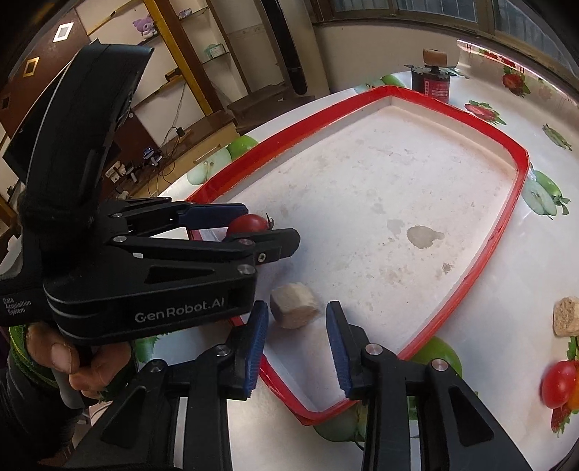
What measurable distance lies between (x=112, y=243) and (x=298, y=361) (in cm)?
11.7

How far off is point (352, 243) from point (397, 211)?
1.79 inches

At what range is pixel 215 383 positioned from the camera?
0.187ft

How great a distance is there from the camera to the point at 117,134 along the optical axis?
131.7 centimetres

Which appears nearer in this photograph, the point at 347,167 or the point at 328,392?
the point at 328,392

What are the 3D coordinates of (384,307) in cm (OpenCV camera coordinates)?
(5.7, 4.3, 12.2)

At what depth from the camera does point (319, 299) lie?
5.40 inches

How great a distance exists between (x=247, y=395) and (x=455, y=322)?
123mm

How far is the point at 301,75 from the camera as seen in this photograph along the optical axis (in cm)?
147.4

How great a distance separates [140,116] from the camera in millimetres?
1384

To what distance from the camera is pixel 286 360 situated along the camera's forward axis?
0.121 metres

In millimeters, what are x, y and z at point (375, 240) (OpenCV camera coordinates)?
(60, 3, 149)

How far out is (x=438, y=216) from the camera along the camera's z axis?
0.144 metres

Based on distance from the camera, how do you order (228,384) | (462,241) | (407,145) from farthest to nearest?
(407,145) → (462,241) → (228,384)

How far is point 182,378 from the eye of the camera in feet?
0.201

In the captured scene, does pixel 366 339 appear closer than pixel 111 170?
Yes

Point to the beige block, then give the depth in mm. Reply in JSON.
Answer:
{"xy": [294, 306], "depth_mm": 116}

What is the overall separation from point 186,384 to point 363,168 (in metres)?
0.203
